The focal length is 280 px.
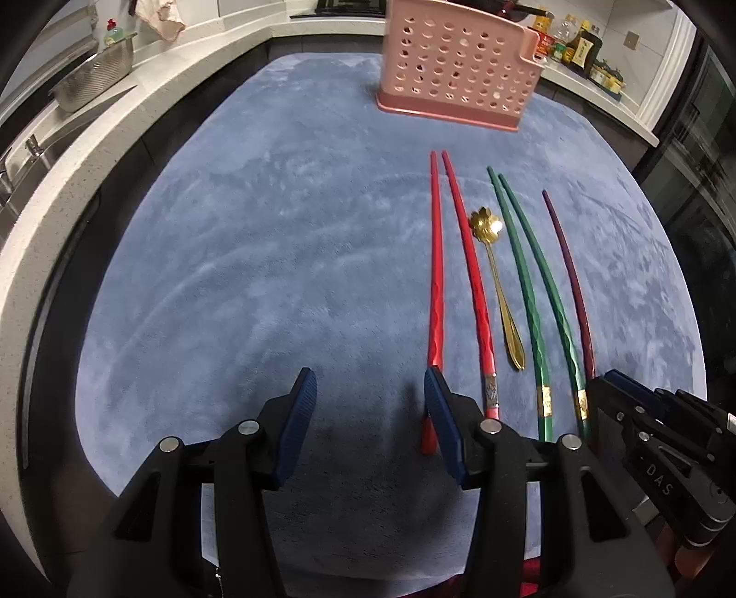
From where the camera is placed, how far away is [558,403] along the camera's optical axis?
143mm

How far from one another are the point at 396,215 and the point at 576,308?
6.14 inches

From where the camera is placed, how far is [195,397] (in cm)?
13.3

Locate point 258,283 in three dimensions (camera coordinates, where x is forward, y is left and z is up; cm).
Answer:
(16.6, 6.8, 1.0)

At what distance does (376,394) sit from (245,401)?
0.072 m

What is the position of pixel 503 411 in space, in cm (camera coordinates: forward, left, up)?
(14.1, -7.8, -6.5)

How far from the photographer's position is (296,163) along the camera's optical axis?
0.711 ft

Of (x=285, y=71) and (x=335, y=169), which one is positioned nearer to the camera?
(x=335, y=169)

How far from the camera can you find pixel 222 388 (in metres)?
0.137

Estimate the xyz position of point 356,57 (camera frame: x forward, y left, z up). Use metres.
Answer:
(0.370, 0.022, 0.433)

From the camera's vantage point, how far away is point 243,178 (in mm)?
207

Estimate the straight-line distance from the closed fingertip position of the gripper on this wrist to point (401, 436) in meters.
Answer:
0.040

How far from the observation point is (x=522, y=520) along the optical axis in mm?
40

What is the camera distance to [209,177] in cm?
20.8

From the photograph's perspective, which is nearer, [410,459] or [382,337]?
[410,459]

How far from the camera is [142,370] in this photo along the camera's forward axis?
13.5 centimetres

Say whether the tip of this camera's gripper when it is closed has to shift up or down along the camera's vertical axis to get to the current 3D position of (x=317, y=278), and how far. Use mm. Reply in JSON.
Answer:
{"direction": "up", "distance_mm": 48}

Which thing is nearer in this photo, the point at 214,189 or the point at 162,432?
the point at 162,432

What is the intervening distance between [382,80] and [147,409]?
1.198 feet

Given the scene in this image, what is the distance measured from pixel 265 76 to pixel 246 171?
26.6 cm

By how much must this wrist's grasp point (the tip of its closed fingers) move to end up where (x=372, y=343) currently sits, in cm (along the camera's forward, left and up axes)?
(2.5, -0.2, 1.0)

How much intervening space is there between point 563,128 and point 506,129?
180 millimetres

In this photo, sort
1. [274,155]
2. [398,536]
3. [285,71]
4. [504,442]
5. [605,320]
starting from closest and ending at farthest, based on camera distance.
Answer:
[504,442], [398,536], [605,320], [274,155], [285,71]

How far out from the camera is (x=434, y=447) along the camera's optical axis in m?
0.131

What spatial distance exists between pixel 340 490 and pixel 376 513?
0.073 feet

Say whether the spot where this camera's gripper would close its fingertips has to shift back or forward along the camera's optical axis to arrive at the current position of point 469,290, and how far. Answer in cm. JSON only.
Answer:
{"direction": "forward", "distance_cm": 4.3}

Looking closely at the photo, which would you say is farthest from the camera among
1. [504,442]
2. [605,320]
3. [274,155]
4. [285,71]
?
[285,71]
